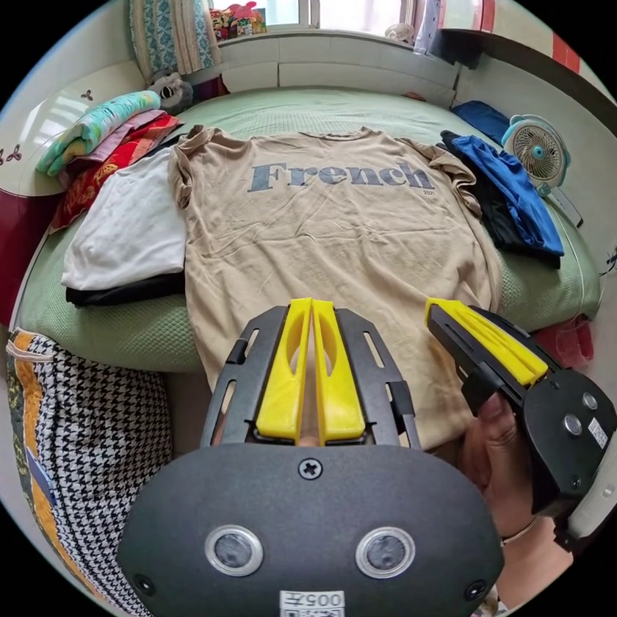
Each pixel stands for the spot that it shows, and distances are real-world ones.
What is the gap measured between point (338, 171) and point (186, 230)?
305 millimetres

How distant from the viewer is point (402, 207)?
321mm

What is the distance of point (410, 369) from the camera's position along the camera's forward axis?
0.673ft

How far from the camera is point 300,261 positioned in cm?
27.4

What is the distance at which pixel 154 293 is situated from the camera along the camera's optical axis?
10.14 inches

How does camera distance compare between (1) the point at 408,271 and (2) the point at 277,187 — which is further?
(2) the point at 277,187

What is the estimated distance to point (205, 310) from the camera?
0.248m

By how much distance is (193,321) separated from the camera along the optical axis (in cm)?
24.4

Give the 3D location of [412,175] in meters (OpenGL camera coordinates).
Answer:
(0.223, 0.289, -0.358)

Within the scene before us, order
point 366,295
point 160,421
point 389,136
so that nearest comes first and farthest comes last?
point 366,295
point 389,136
point 160,421

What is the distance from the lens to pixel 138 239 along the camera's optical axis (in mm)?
254

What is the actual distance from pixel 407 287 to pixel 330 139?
0.439 meters

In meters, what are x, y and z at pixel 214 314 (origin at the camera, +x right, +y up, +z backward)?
(-0.119, -0.008, -0.247)

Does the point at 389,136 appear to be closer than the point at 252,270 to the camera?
No

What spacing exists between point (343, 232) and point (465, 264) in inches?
7.62

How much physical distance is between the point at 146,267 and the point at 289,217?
0.233 meters

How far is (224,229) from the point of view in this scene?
0.306 metres

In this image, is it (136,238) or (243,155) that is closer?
(136,238)

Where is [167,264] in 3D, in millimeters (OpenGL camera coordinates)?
(-202, 64, -250)

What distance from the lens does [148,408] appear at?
0.459m

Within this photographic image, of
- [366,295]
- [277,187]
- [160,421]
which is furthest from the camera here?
[160,421]

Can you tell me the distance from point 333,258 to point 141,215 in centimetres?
33.3

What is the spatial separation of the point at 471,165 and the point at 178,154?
0.582 meters
